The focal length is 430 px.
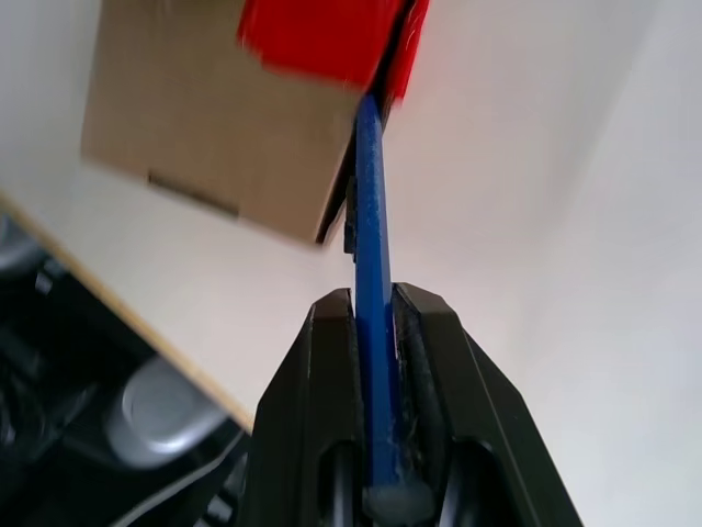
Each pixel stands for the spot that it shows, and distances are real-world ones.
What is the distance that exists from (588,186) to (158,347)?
0.24 m

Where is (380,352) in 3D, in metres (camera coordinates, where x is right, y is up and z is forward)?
(0.006, -0.015, 0.072)

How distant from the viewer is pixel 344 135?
12.0 centimetres

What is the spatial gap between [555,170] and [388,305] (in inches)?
5.65

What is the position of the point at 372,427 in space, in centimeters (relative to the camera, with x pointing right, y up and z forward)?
(0.4, -2.5, 6.4)

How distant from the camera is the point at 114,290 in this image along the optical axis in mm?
249

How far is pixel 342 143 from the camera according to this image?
121 millimetres

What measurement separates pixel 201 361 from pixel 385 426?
0.688ft

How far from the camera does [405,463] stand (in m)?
0.06

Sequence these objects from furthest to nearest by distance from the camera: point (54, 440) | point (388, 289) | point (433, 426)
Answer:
point (54, 440), point (388, 289), point (433, 426)

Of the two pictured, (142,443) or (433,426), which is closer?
(433,426)

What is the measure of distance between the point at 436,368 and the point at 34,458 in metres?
0.40

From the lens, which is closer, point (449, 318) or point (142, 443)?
point (449, 318)

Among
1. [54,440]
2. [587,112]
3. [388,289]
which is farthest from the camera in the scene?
[54,440]

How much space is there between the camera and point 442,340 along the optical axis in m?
0.07

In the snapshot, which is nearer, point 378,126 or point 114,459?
point 378,126

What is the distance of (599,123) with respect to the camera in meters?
0.18

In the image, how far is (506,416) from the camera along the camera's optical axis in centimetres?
6.0

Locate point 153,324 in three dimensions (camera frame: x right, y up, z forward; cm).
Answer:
(-11.1, -3.6, 25.0)

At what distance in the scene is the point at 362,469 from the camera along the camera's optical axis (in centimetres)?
5.9

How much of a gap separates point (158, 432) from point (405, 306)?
36.1 centimetres

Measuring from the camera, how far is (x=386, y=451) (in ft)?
0.21
